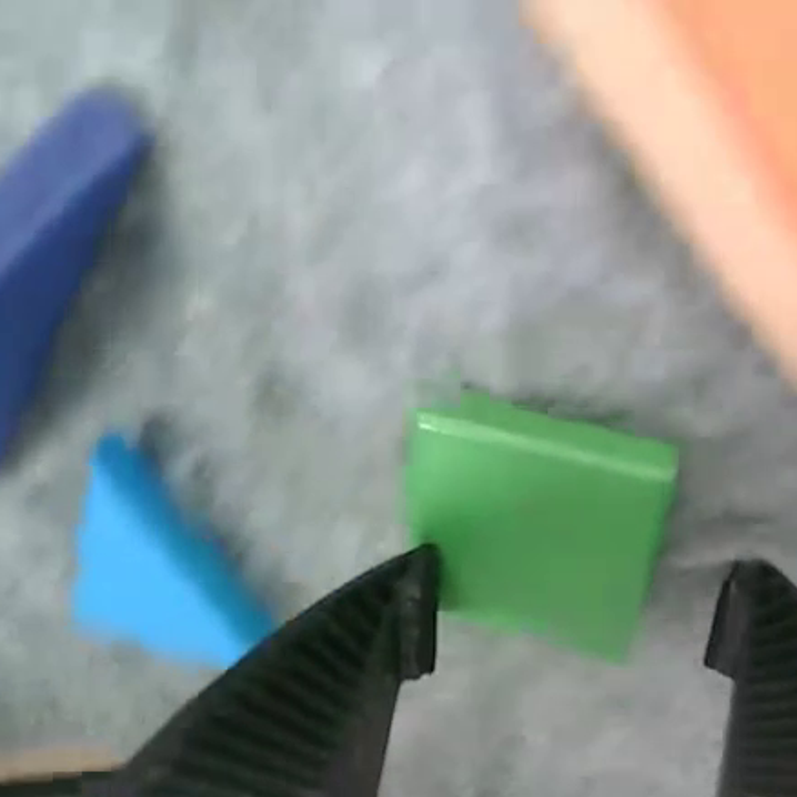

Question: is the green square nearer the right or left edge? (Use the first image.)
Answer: right

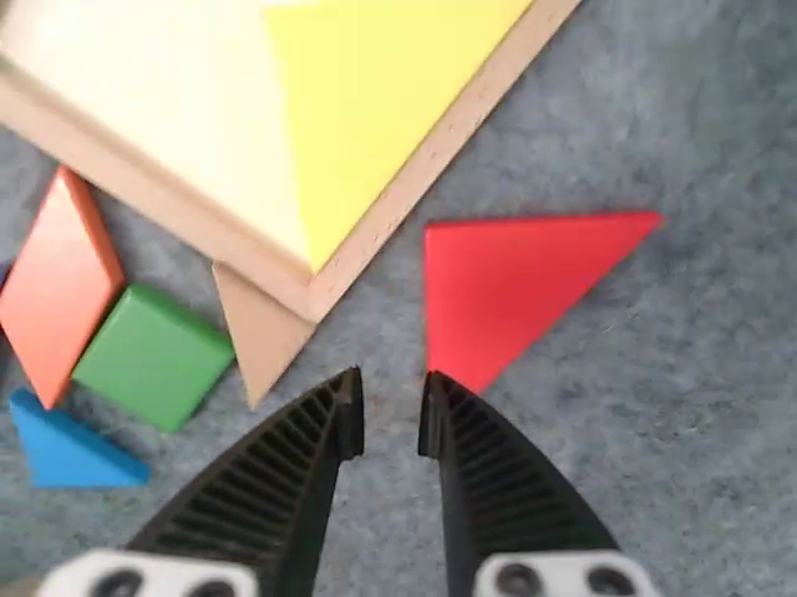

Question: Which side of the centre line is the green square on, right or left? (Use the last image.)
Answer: left

